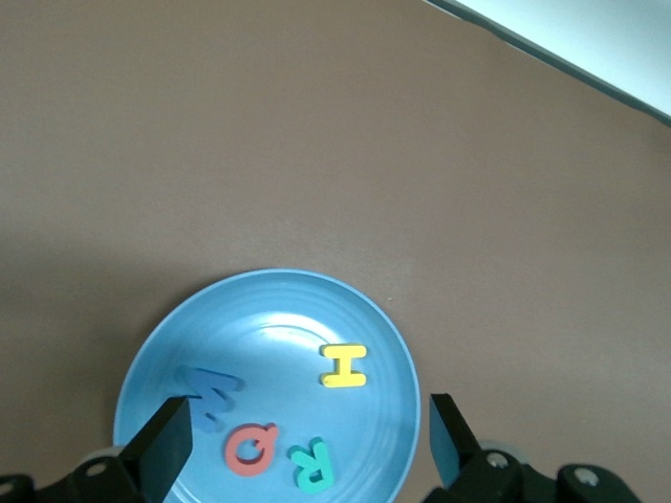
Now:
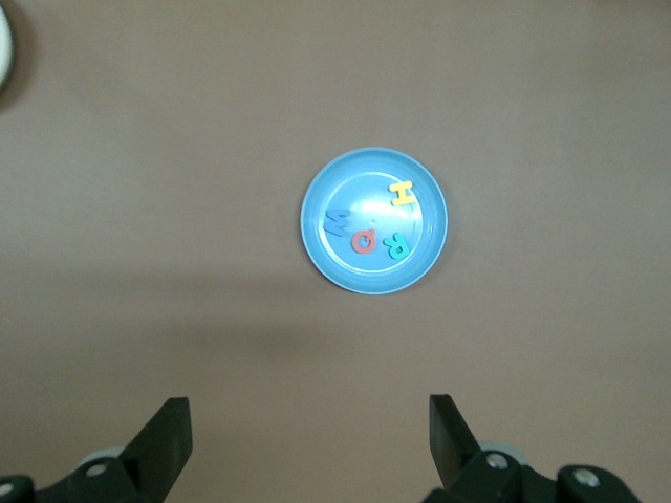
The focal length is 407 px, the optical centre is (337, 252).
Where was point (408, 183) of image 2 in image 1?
[359, 349]
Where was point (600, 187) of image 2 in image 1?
[631, 402]
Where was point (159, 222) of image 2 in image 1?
out of view
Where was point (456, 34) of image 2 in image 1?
[477, 118]
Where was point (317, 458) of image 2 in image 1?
out of view
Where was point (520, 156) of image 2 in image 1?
[536, 333]
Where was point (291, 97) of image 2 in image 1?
[175, 131]
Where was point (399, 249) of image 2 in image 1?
[317, 475]
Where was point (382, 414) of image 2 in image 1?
out of view
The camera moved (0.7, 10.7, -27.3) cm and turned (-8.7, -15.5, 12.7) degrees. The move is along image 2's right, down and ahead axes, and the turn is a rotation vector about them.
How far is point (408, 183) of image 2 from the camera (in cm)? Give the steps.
Match in image 1: (359, 349)
Lens distortion: small
With the camera's turn undone = (359, 349) rotated by (8.7, 15.5, -12.7) degrees = (486, 269)
Shift in y = 269 - 183 = 86 px
Pixels from centre = 269 - 252 = 17 px
Depth = (focal length × move down - pixels from centre × move ahead) / shift = (407 × 10.7 - 17 × (-27.3)) / 86 = (4354.9 - (-464.1)) / 86 = 4819 / 86 = 56.0 cm
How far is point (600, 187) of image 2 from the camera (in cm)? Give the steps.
Match in image 1: (631, 402)
Lens distortion: small
With the camera's turn undone = (631, 402) rotated by (8.7, 15.5, -12.7) degrees = (857, 270)
Shift in x = 857 - 600 = 257 px
Pixels from centre = 857 - 337 = 520 px
Depth = (focal length × move right - pixels from centre × move ahead) / shift = (407 × 0.7 - 520 × (-27.3)) / 257 = (284.9 - (-14196)) / 257 = 14480.9 / 257 = 56.3 cm
